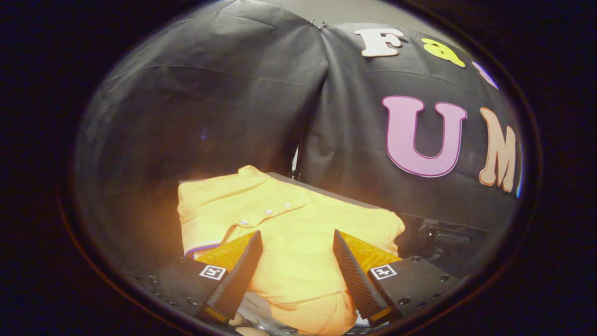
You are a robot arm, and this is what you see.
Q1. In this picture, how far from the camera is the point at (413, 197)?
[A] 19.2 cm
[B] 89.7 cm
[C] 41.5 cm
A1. [C]

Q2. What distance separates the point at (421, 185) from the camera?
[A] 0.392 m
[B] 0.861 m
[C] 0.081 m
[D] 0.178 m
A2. [A]

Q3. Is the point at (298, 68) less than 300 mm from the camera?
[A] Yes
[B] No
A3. [B]

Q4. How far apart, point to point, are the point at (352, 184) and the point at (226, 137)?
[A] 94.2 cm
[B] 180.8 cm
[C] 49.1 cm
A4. [C]

